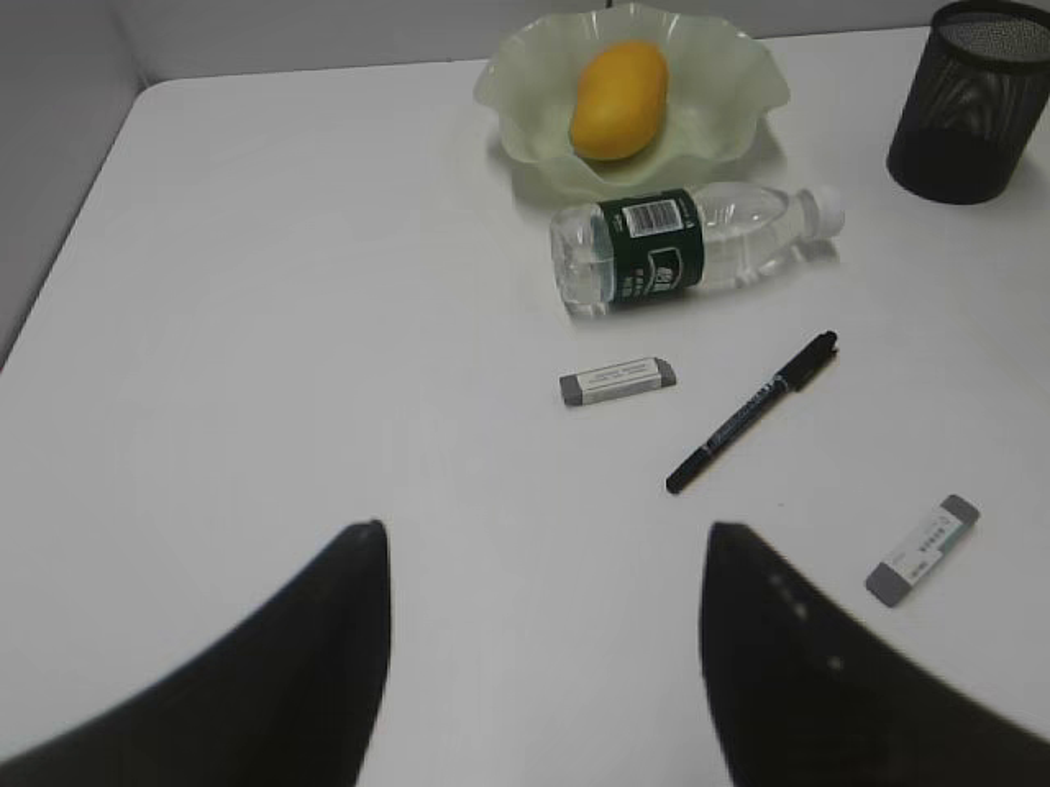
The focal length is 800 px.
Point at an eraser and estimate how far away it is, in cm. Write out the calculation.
Pixel: (616, 381)
Endpoints: (562, 393), (673, 368)
Span in the image = √((673 - 562)² + (393 - 368)²) = 114 px
Actual span ≈ 6.4 cm
Depth = focal length · actual span / span in the image = 800 · 6.4 / 114 = 44.9 cm
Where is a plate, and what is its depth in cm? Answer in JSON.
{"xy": [527, 109], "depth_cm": 60.5}
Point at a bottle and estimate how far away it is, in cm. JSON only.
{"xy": [689, 246], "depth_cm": 45.8}
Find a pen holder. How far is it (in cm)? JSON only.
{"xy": [972, 102], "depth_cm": 49.1}
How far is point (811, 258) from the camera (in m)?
0.511
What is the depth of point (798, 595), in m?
0.094
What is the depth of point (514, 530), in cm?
39.5
